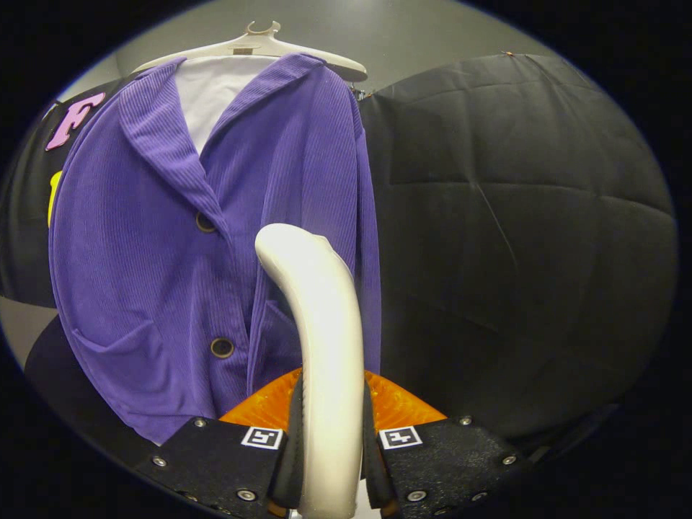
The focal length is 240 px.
**Question:** closer to camera: the spot at x=445, y=367 or the steamer handle at pixel x=318, y=324? Reply in plain English.
**Answer:** Out of the spot at x=445, y=367 and the steamer handle at pixel x=318, y=324, closest to the camera is the steamer handle at pixel x=318, y=324.

**Question:** What's the range from the camera to the spot at x=158, y=376? Reply in plain English.
**Answer:** By my estimate, the spot at x=158, y=376 is 15.2 cm from the camera.

**Question:** The spot at x=462, y=184 is it farther from camera than the spot at x=517, y=250?
**Answer:** yes

**Question:** Determine whether the spot at x=427, y=337 is located at a distance greater than 100 cm from the camera.
**Answer:** no

**Question:** Could you estimate how far the spot at x=242, y=127 is from the camera? Reply in plain English.
**Answer:** The distance between the lens and the spot at x=242, y=127 is 16.8 cm.

